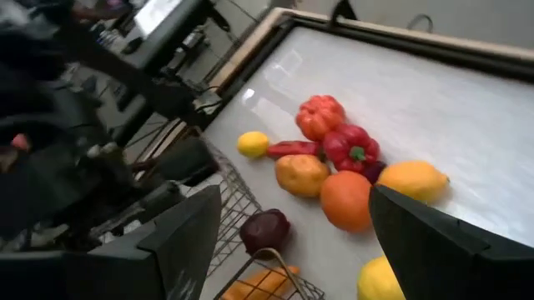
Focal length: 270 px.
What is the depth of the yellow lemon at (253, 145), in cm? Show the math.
Actual size ≈ 6.3 cm
Edge pixels: (237, 145), (268, 145)
Apparent size = 268 - 237 = 31 px
Distance = focal length * actual size / apparent size = 270 * 6.3 / 31 = 54.9 cm
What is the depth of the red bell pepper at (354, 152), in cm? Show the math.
Actual size ≈ 6.6 cm
Edge pixels: (336, 128), (364, 166)
Apparent size = sqrt((364 - 336)^2 + (166 - 128)^2) = 47 px
Distance = focal length * actual size / apparent size = 270 * 6.6 / 47 = 37.9 cm
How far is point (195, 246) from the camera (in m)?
0.080
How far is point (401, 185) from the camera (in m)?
0.318
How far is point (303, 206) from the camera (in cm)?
43.7
